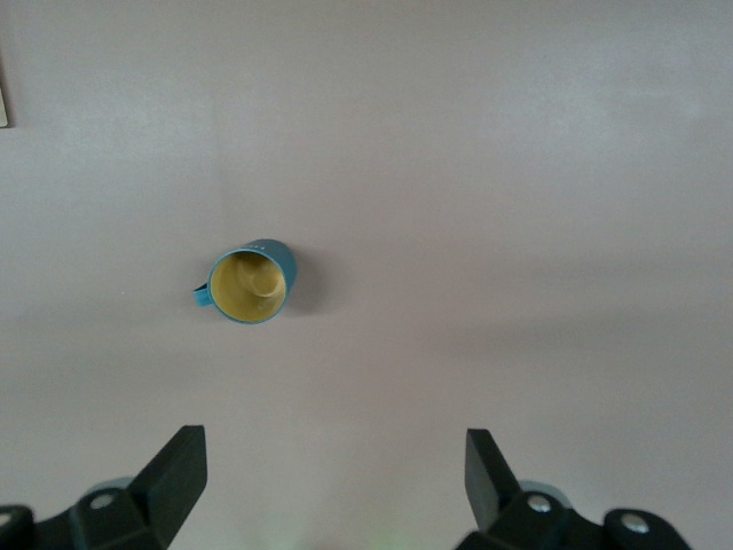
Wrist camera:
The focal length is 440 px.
- lateral and vertical TCP move to the cup seen at (247, 285) (inches; use signs: + is right and up): -5.4, 0.1
- lateral and vertical TCP move to the handle seen at (202, 297) (inches; use signs: + is right and up): -6.5, 0.0
- fingertips to the handle seen at (202, 297) along approach axis (inches): 12.5
